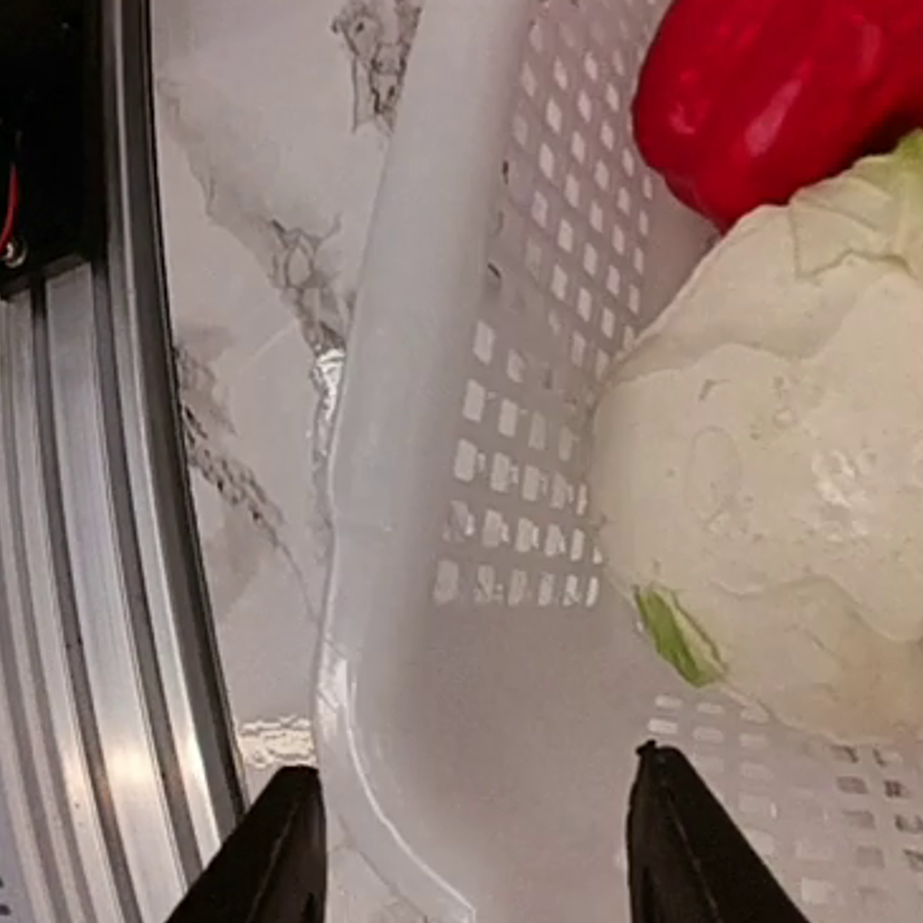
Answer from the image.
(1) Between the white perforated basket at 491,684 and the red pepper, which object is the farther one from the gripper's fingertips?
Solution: the red pepper
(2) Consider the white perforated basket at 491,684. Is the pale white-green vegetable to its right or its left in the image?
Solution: right
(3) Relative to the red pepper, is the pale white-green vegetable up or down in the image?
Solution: down
